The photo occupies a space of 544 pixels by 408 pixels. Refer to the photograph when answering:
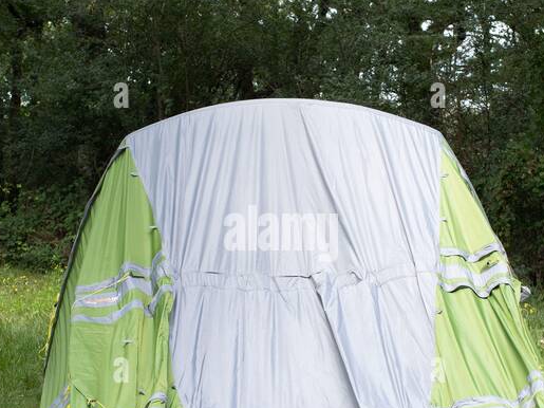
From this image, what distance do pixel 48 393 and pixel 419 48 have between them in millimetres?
7607

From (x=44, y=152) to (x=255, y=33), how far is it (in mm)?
2990

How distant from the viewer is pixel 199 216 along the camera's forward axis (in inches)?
232

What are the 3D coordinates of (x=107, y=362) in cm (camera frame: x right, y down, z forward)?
(-78, 74, 556)

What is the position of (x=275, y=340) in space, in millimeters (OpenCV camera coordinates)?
(15, 638, 5509)

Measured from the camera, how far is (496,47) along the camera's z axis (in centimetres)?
1270

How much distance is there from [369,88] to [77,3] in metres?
3.64

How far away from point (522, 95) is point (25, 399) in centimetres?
715

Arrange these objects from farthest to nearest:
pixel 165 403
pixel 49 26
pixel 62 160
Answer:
pixel 49 26, pixel 62 160, pixel 165 403

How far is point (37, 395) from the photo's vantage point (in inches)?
289

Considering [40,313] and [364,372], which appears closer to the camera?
[364,372]

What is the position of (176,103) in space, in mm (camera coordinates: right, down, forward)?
(-1089, -1150, 13741)

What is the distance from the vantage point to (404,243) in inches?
231

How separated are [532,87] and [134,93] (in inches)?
176

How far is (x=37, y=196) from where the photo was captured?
14419 mm

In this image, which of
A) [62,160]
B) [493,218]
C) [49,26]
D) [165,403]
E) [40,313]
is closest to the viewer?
[165,403]

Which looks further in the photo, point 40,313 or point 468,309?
point 40,313

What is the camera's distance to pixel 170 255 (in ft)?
19.3

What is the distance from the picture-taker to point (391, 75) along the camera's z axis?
1296 centimetres

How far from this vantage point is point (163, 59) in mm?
13499

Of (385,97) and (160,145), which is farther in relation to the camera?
(385,97)

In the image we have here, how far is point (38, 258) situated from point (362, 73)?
4152mm

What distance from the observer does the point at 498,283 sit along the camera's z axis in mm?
5962
